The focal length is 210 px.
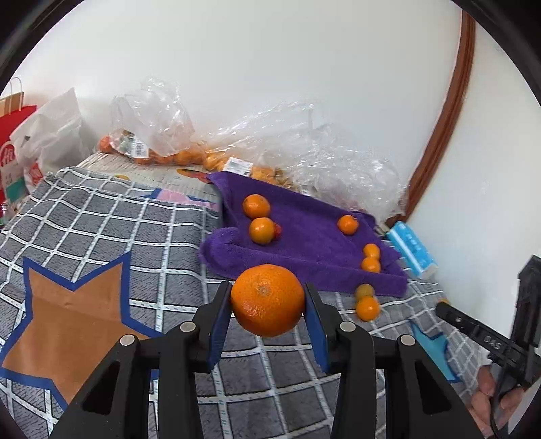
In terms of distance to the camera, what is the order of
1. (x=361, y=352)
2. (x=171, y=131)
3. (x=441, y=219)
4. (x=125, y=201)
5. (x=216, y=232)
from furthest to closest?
(x=441, y=219)
(x=171, y=131)
(x=125, y=201)
(x=216, y=232)
(x=361, y=352)

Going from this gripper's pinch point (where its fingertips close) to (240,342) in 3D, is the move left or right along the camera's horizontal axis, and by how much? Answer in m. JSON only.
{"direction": "left", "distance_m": 0.021}

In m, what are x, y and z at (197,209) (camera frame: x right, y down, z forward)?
(-0.095, -0.034, 0.274)

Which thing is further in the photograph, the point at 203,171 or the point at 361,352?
the point at 203,171

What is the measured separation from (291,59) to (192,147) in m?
0.328

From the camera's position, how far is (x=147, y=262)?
0.576ft

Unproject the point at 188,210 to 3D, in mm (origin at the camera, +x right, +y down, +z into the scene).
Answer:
(-106, -33, 267)

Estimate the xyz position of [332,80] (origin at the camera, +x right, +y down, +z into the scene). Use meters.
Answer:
(0.170, -0.407, 0.415)

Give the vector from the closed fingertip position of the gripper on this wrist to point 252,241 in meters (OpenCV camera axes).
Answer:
(-0.018, -0.026, 0.137)

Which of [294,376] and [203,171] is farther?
[203,171]

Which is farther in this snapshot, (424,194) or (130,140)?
(424,194)

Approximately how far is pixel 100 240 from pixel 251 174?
317 mm

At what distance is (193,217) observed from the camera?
0.835 feet

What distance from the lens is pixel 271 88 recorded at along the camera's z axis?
41.3cm

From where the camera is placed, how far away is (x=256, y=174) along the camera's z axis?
1.378 ft

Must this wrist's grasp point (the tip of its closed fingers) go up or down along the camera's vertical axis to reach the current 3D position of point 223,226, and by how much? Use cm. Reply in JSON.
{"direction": "up", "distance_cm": 4.5}

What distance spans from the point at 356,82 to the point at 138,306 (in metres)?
0.660

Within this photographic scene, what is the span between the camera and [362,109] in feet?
1.560

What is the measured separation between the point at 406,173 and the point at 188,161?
73.8cm

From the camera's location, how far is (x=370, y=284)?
270 millimetres

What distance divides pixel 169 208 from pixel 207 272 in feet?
0.380

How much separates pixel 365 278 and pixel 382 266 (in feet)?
0.405

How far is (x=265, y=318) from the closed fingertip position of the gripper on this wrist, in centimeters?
4.0

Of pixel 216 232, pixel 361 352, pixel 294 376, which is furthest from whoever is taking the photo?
pixel 216 232

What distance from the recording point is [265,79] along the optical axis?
1.304ft

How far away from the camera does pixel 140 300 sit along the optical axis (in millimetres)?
141

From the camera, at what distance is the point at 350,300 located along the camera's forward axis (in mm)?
256
